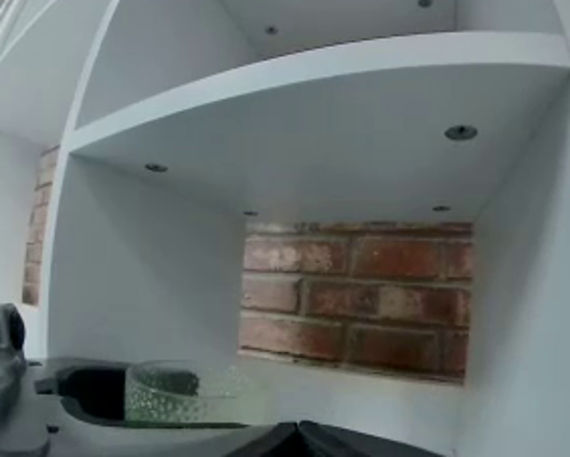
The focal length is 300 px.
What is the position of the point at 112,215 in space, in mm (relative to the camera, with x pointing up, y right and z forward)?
(11, -119, 198)

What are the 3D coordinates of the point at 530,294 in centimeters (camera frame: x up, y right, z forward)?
(-2.7, 11.0, 11.1)

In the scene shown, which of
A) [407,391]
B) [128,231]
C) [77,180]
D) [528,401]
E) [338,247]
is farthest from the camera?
[338,247]

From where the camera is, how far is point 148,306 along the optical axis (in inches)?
8.85

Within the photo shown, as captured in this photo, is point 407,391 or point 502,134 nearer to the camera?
point 502,134

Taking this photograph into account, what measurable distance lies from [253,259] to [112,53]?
319 mm

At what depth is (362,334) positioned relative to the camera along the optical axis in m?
0.365

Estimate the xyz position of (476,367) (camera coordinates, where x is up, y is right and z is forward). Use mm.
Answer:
(-110, 155, 205)

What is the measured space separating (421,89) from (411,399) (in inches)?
11.18

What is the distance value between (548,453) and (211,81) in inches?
7.57

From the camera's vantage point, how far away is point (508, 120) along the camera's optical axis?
0.341ft

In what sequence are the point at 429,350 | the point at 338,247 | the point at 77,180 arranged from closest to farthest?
1. the point at 77,180
2. the point at 429,350
3. the point at 338,247

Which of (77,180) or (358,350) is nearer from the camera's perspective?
(77,180)

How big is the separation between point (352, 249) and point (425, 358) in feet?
0.547

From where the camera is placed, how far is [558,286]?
0.084m

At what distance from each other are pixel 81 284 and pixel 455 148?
227mm

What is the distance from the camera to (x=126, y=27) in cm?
20.4

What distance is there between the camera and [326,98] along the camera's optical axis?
113 millimetres

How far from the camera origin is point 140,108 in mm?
144

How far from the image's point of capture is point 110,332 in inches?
7.49

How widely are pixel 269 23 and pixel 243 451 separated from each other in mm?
409

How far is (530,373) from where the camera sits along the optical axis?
0.323 feet

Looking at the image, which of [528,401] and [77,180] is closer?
[528,401]
